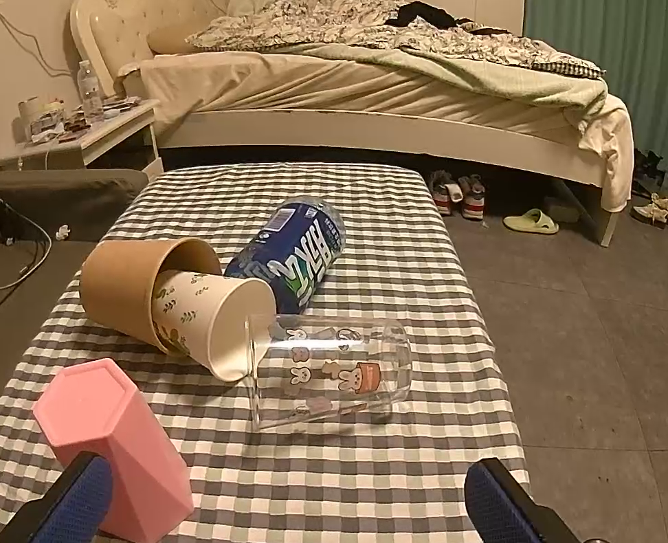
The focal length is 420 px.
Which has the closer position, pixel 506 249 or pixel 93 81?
pixel 93 81

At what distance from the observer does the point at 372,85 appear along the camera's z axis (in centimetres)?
136.2

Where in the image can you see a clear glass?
(332, 376)

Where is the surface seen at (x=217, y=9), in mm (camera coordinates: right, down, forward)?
(-672, -1690, 2252)

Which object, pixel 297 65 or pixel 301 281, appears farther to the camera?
pixel 297 65

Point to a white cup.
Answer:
(216, 324)

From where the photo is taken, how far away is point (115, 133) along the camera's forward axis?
3.768ft

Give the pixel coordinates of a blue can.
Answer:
(291, 259)

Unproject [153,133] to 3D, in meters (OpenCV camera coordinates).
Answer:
(-0.653, -0.539, 1.430)

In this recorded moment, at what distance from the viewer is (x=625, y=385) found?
36.87 inches

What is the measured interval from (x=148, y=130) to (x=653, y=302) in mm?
1955

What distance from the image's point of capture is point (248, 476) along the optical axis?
0.227m

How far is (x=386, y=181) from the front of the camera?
57.5cm

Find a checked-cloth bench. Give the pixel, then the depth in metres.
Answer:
(291, 527), 0.201 metres

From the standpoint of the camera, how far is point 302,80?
1.378 m

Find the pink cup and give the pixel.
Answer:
[116,458]

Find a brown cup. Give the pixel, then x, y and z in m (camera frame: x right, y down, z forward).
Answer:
[133,286], at (-0.135, 0.008, 0.264)

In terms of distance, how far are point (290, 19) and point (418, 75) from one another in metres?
0.628

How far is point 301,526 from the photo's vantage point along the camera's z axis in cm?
20.1

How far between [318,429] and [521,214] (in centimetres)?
162.1

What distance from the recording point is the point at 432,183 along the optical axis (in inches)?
64.07

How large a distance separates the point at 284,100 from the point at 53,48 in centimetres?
90.6

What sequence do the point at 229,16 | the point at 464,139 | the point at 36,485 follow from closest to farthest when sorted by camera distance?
the point at 36,485, the point at 464,139, the point at 229,16
